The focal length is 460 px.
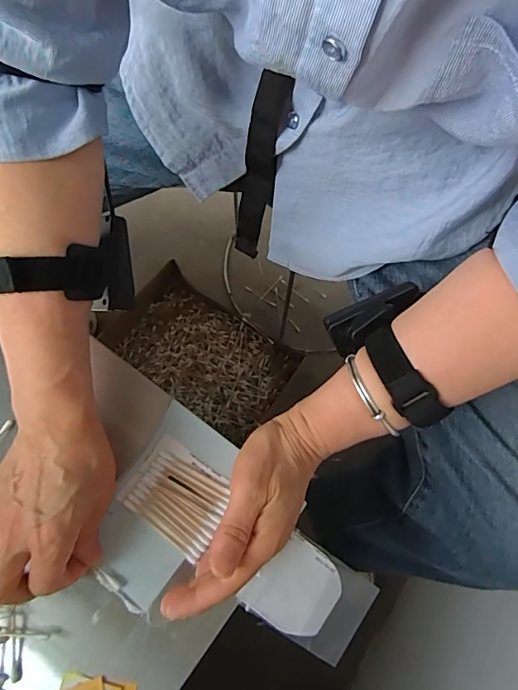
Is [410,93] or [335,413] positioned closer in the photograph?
[410,93]

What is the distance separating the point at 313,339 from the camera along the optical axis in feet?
2.973

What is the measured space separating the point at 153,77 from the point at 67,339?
0.785 ft

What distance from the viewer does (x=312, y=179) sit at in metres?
0.375

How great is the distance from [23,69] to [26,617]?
35.7cm

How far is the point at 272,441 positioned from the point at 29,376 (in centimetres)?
16.2

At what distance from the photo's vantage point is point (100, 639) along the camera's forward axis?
33.8cm

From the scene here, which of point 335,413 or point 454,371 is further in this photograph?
point 335,413

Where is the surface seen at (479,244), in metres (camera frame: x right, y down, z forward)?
(0.174, -0.079, 0.365)

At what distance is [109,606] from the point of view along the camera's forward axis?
1.128ft

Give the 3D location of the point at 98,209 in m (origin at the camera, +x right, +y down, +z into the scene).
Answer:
(-0.107, -0.090, 0.307)

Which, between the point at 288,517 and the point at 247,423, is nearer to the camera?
the point at 288,517

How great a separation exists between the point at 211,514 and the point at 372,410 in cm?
15.4

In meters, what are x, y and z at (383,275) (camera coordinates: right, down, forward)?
(0.109, -0.061, 0.407)

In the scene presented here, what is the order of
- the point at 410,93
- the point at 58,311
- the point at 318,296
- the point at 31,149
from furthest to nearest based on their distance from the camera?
the point at 318,296
the point at 58,311
the point at 31,149
the point at 410,93

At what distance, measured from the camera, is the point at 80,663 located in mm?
331

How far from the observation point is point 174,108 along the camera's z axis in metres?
0.395

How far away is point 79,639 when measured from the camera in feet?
1.102

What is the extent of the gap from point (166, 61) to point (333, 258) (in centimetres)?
20.9

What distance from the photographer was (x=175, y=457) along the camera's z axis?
0.372 metres

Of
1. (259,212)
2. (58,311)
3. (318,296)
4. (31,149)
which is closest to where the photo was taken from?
(31,149)

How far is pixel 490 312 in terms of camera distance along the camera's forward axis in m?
0.259

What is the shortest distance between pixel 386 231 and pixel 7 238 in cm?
27.1
